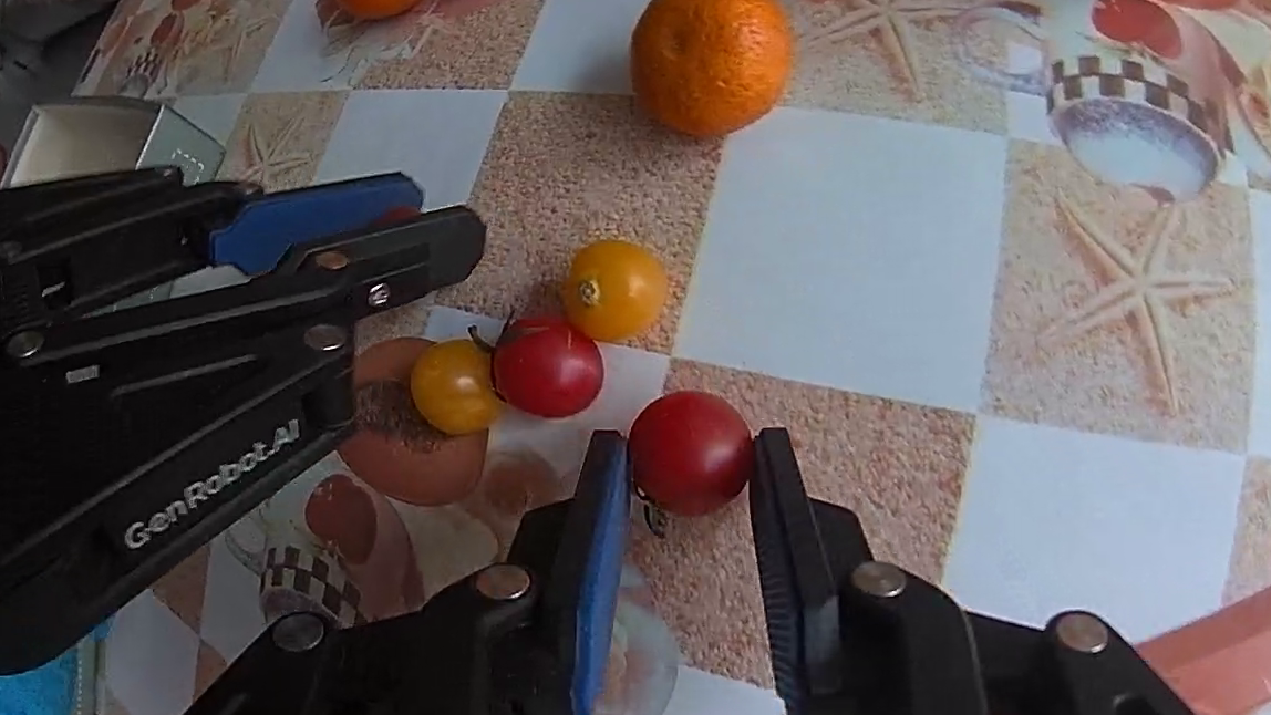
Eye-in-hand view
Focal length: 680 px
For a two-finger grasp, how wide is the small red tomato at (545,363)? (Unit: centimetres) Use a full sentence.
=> The true width of the small red tomato at (545,363) is 2.3 cm.
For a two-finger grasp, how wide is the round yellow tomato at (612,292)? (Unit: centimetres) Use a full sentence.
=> The true width of the round yellow tomato at (612,292) is 2.0 cm.
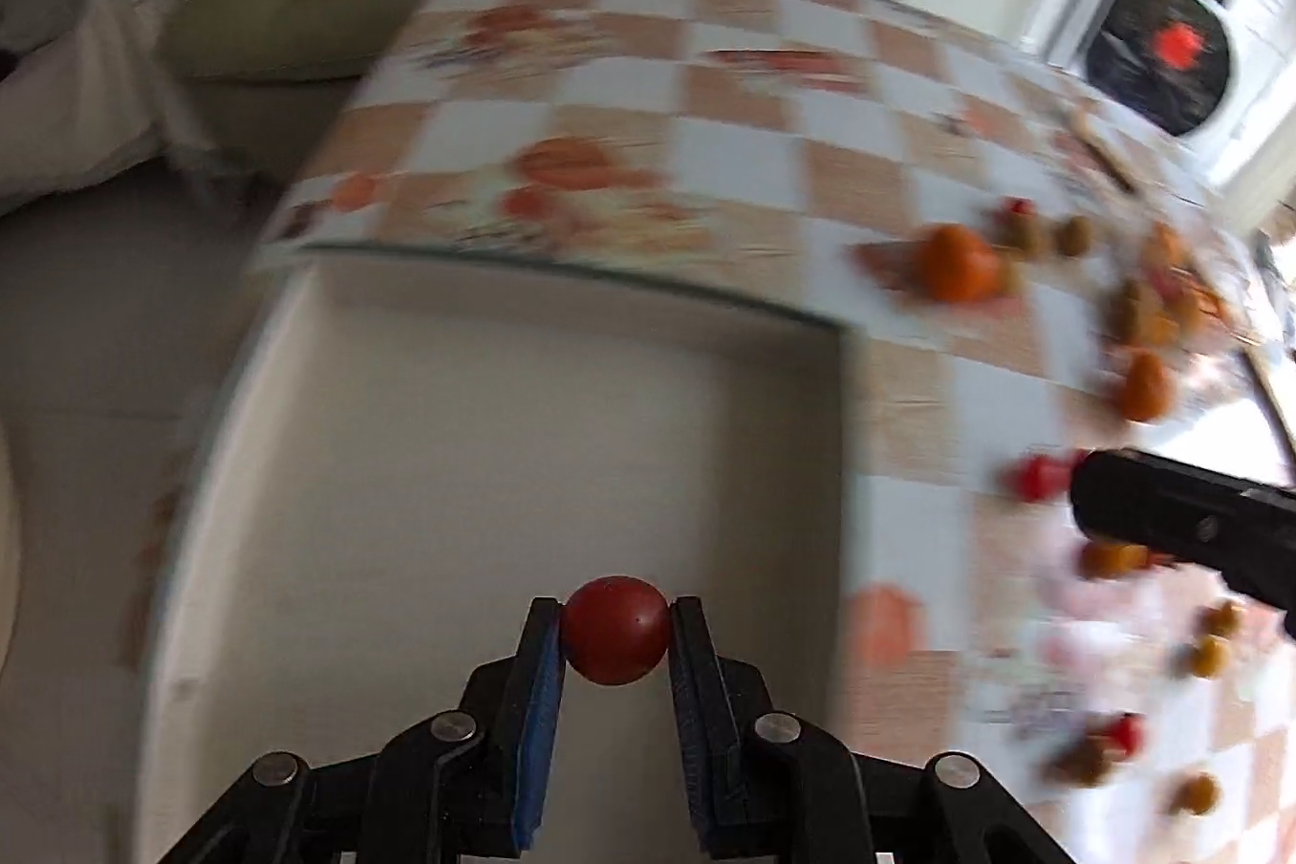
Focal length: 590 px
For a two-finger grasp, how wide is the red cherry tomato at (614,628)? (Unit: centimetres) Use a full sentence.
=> The true width of the red cherry tomato at (614,628) is 2.2 cm.
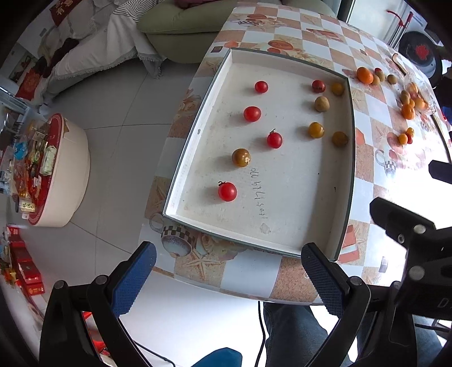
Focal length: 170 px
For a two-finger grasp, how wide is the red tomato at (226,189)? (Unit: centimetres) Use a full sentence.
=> The true width of the red tomato at (226,189) is 2.1 cm.
